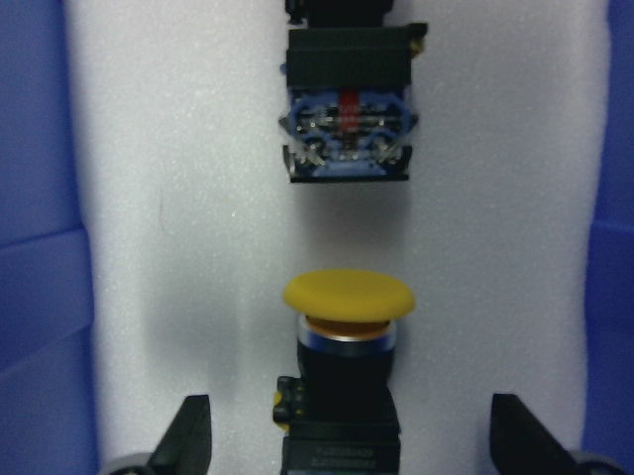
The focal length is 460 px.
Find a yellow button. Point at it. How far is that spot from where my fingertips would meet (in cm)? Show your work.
Where the fingertips would meet: pixel (355, 403), depth ≈ 16.0 cm
Yellow button: pixel (351, 296), depth ≈ 14.0 cm
Forward = object depth - fingertip depth = 14.0 - 16.0 = -2.0 cm
Right of the fingertips ≈ -0.3 cm
Down from the fingertips ≈ -4.0 cm
Distance = √(forward² + right² + down²) = √((-2.0)² + (-0.3)² + (-4.0)²) = 4.5 cm
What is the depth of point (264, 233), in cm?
15.8
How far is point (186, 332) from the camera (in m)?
0.163
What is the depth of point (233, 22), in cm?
14.8
